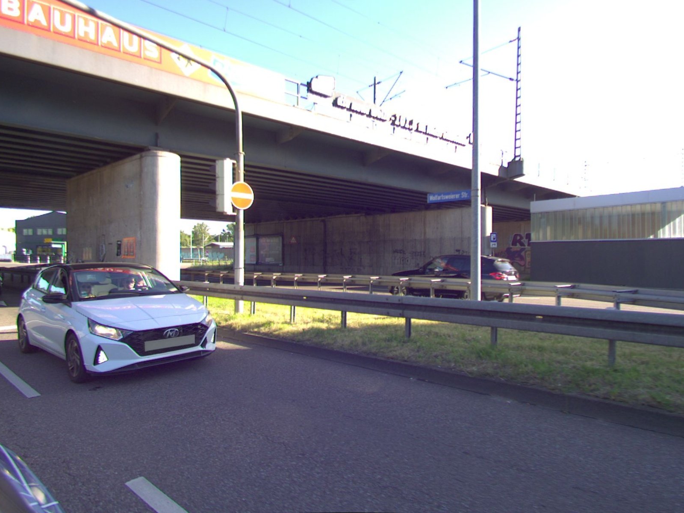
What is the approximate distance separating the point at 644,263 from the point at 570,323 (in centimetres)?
2152

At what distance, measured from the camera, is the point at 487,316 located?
506 centimetres

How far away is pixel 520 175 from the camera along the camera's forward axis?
1013 inches

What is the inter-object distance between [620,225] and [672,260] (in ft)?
24.3

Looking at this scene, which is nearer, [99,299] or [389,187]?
[99,299]

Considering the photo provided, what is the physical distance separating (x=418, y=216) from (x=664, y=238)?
1407cm

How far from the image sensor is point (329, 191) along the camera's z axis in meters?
24.9

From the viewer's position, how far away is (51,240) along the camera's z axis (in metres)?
74.2

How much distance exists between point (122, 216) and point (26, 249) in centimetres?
7710

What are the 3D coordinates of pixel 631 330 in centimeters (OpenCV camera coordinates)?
(279, 69, 404)

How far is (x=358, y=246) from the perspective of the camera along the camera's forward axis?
110ft

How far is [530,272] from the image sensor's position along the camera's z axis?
1236 cm

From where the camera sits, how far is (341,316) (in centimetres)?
846

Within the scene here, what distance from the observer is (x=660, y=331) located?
12.8 feet

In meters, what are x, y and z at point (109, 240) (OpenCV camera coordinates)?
(-8.59, -0.57, 16.02)

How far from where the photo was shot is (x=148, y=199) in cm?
1412

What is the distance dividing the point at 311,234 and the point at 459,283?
2648 cm

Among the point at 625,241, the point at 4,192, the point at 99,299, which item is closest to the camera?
the point at 99,299

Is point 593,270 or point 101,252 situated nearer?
point 101,252

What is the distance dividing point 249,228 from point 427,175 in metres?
23.5

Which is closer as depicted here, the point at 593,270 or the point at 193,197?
the point at 593,270

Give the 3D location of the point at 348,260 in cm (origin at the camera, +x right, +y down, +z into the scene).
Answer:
(54, 29, 3425)

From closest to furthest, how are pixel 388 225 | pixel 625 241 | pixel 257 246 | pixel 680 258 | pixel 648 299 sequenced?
1. pixel 648 299
2. pixel 680 258
3. pixel 625 241
4. pixel 388 225
5. pixel 257 246
